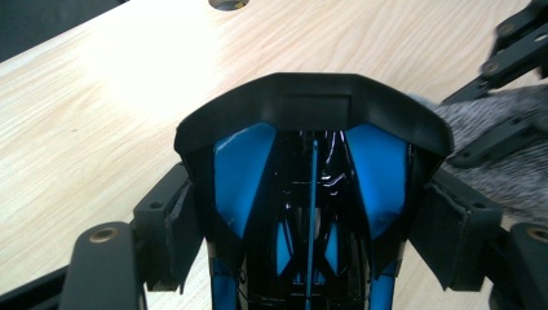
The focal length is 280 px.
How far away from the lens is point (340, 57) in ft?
0.950

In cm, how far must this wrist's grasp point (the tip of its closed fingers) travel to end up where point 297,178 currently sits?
3.8

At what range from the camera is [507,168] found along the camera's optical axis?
153mm

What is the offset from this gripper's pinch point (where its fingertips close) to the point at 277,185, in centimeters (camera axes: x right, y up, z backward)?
(-0.9, -0.1, 3.8)

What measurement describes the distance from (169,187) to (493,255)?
7.8 cm

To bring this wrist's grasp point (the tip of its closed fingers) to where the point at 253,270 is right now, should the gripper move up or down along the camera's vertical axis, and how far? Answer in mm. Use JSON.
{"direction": "down", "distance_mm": 26}

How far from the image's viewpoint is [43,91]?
0.869 ft

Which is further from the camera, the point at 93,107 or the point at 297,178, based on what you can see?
the point at 93,107

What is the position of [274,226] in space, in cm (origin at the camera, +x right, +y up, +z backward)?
(0.0, -2.0, -7.8)

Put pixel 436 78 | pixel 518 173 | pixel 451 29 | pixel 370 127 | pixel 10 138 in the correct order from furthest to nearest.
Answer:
pixel 451 29 → pixel 436 78 → pixel 10 138 → pixel 518 173 → pixel 370 127

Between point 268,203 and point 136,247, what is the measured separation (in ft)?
0.110

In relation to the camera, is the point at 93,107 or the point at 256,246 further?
the point at 93,107

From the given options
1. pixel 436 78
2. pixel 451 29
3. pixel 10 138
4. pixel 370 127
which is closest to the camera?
pixel 370 127

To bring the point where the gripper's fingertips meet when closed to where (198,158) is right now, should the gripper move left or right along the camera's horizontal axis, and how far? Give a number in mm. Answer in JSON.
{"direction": "left", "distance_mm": 30}

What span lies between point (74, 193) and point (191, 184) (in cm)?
18.9

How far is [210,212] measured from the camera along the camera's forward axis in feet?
0.260

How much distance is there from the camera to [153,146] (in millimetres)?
235

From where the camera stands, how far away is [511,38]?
0.159m

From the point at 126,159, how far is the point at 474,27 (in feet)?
1.278

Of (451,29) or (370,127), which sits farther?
(451,29)

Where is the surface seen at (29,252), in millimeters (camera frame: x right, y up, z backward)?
(-169, -67, -192)

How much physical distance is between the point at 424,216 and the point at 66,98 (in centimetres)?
30.7

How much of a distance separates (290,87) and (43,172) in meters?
0.247

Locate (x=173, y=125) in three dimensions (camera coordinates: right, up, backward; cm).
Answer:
(-8.8, 2.6, -24.5)

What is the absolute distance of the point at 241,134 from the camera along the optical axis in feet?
0.236

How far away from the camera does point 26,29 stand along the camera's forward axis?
0.666 meters

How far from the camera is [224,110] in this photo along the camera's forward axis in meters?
0.067
